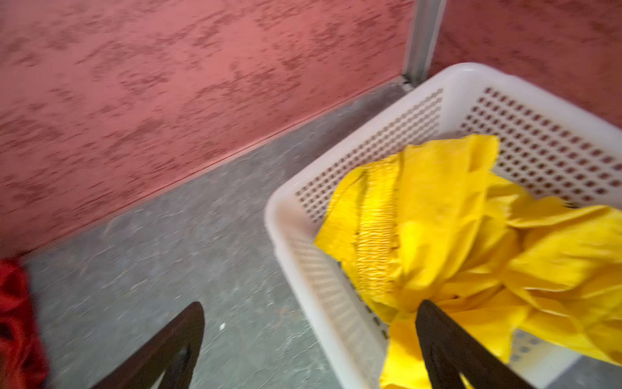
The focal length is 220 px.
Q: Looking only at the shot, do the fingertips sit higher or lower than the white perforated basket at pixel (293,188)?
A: Lower.
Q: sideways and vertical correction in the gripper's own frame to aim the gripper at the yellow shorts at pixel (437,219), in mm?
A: 144 mm to the right, then 46 mm down.
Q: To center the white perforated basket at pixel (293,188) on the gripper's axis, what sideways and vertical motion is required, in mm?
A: 16 mm to the left, then 37 mm down.
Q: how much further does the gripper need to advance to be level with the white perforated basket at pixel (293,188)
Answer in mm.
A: 190 mm.
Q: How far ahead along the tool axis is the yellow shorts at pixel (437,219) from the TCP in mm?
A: 136 mm.
